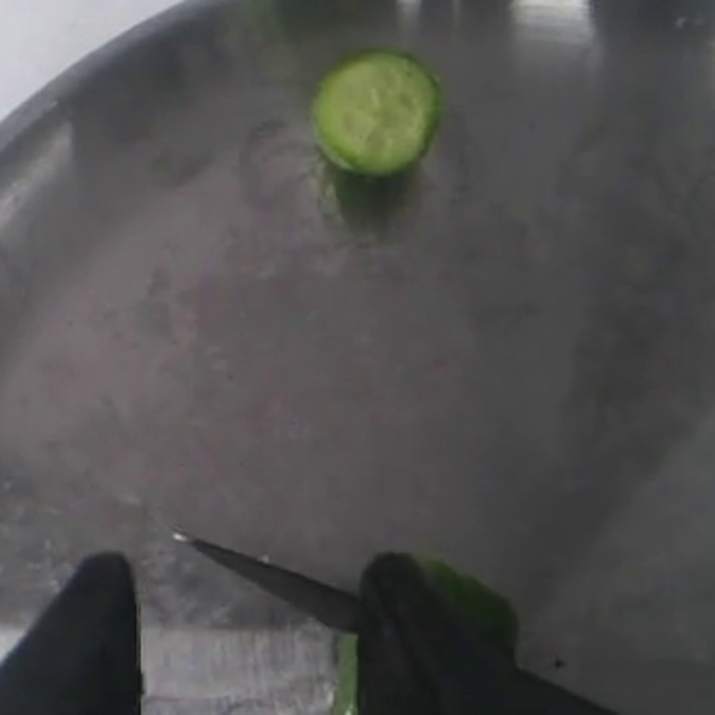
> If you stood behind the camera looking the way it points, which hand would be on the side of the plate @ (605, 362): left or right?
Right
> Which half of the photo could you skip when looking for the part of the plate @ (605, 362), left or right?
Left
